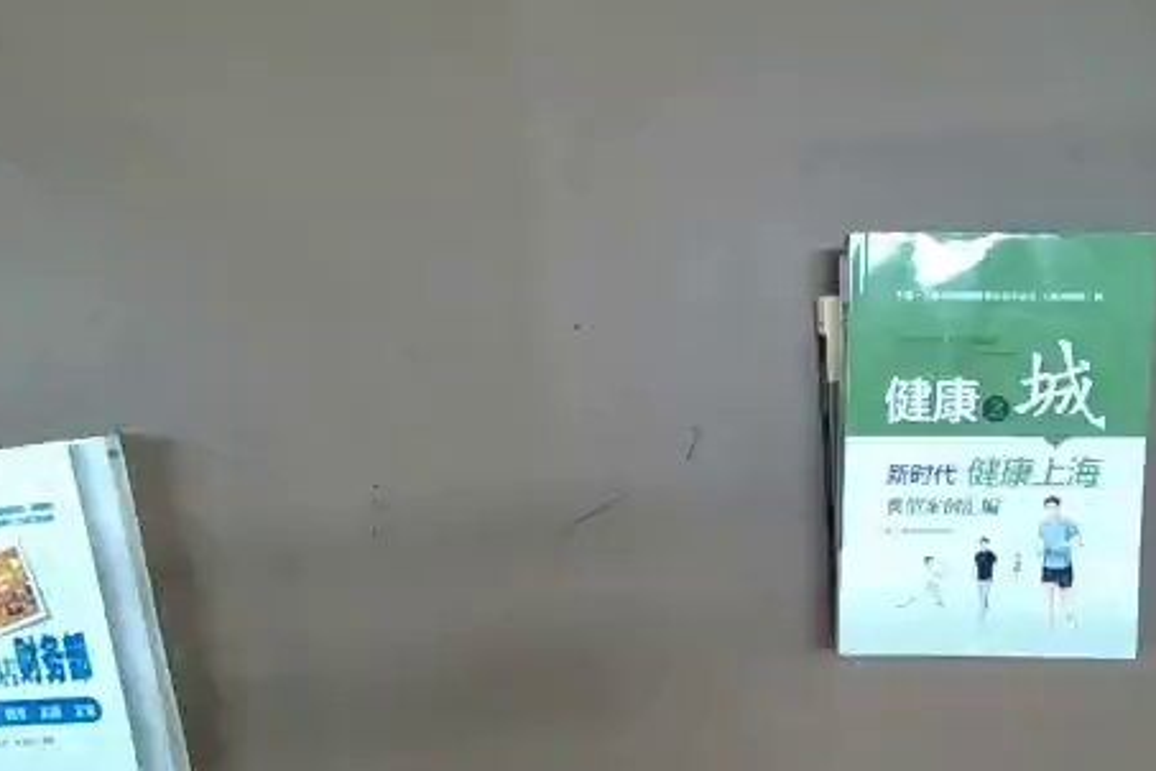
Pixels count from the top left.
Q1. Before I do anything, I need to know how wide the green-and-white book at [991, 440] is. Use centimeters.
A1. approx. 17.9 cm

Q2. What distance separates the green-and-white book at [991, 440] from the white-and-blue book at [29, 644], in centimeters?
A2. approx. 56.6 cm

